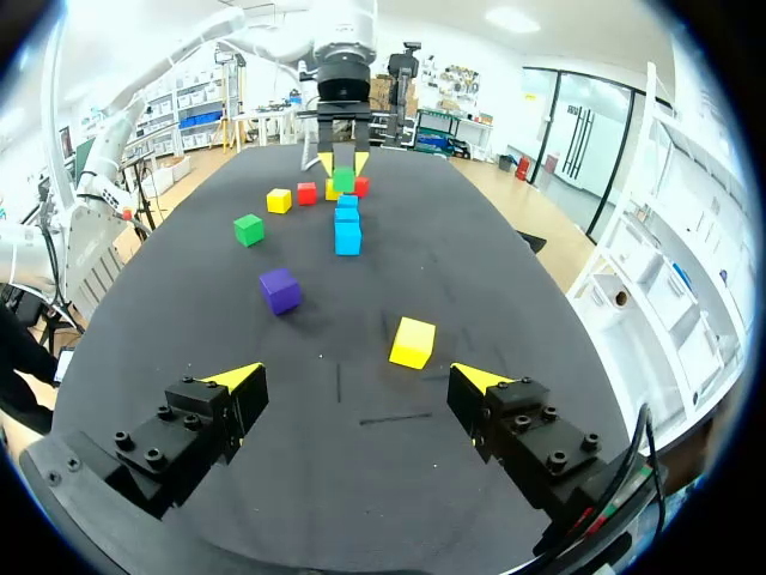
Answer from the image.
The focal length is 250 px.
1. If the two were slid sideways, each keeping its distance from the camera, until they overlapped in the picture, which of the solid red cube at (306, 191) or the yellow cube at (413, 342) would be on top?
1: the yellow cube 2: the solid red cube
1
2. Held up as a printed transparency and seen from its reverse side, which side of the green cube at (248, 228) would the yellow cube at (413, 342) be on, left or right?
1: left 2: right
1
3. If depth is the z coordinate along the optical axis, pointing away from the lens, is the depth of the green cube at (248, 228) lower than that of the yellow cube at (413, 342)?
1: no 2: yes
1
4. A vertical line starts at the photo's centre and slides sideways. To cross the green cube at (248, 228) before reaching a side edge, which way should it slide, right or left?
1: right 2: left
2
